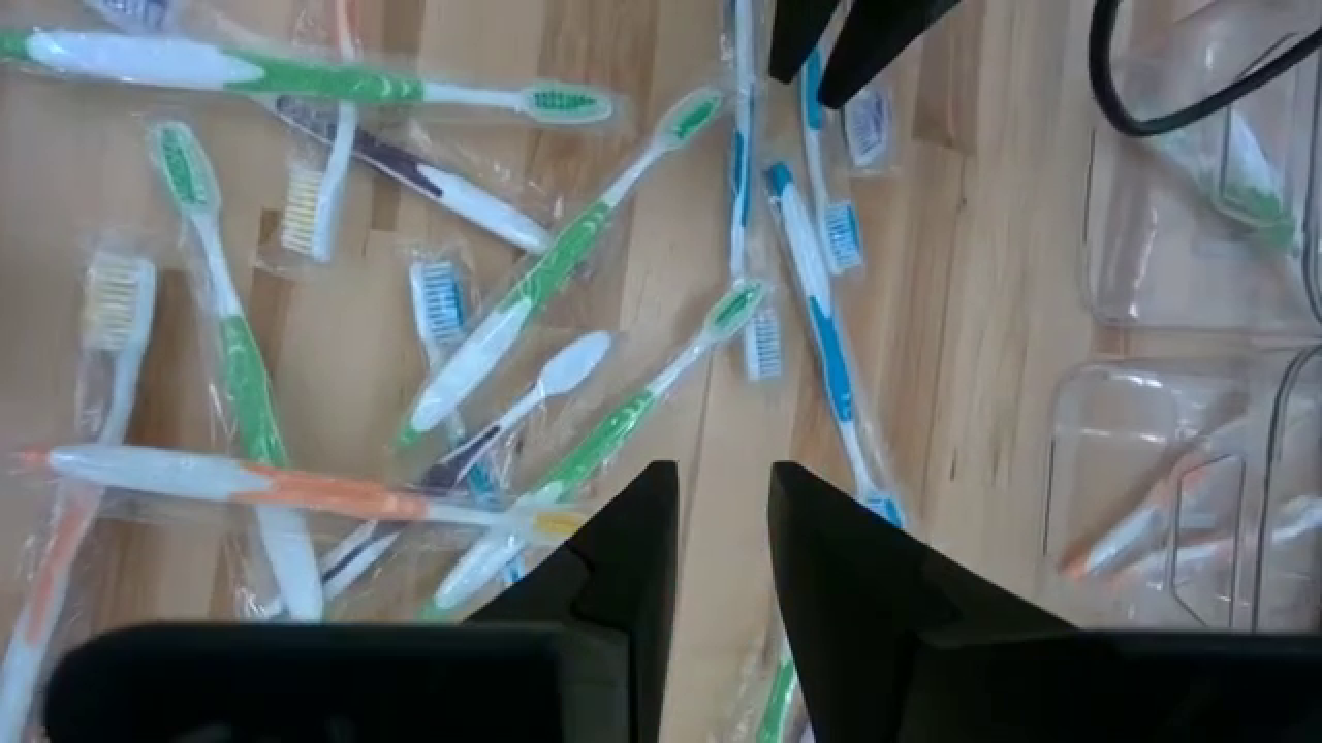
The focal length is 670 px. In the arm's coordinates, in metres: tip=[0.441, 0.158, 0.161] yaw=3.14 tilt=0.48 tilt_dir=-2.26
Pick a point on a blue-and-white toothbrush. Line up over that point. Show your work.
Blue-and-white toothbrush: pixel (788, 203)
Going straight down, the gripper lands at: (553, 422)
Error right in the image ≈ 0.102 m
Error up in the image ≈ 0.095 m
Image right, in the arm's axes = (cos(yaw), sin(yaw)) = (cos(3.14), sin(3.14)) = (-1.000, 0.002)
Image up, in the arm's axes = (-sin(yaw), cos(yaw)) = (-0.002, -1.000)
Move = error right * image right + error up * image up = 0.102 * (-1.000, 0.002) + 0.095 * (-0.002, -1.000) = (-0.102, -0.095) m
New position = tip + move = (0.441, 0.158) + (-0.102, -0.095) = (0.339, 0.063) m
Length of the move = sqrt((-0.102)^2 + (-0.095)^2) = 0.139 m
Lined up before moving (within 0.02 m)? 0.139 >= 0.02, so no
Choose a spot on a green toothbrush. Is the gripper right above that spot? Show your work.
Green toothbrush: pixel (180, 62)
Going straight down, the gripper lands at: (553, 422)
Error right in the image ≈ -0.122 m
Error up in the image ≈ 0.116 m
Image right, in the arm's axes = (cos(yaw), sin(yaw)) = (cos(3.14), sin(3.14)) = (-1.000, 0.002)
Image up, in the arm's axes = (-sin(yaw), cos(yaw)) = (-0.002, -1.000)
Move = error right * image right + error up * image up = -0.122 * (-1.000, 0.002) + 0.116 * (-0.002, -1.000) = (0.122, -0.116) m
New position = tip + move = (0.441, 0.158) + (0.122, -0.116) = (0.563, 0.042) m
Length of the move = sqrt(0.122^2 + (-0.116)^2) = 0.168 m
Lined up (within 0.02 m)? 0.168 >= 0.02, so no
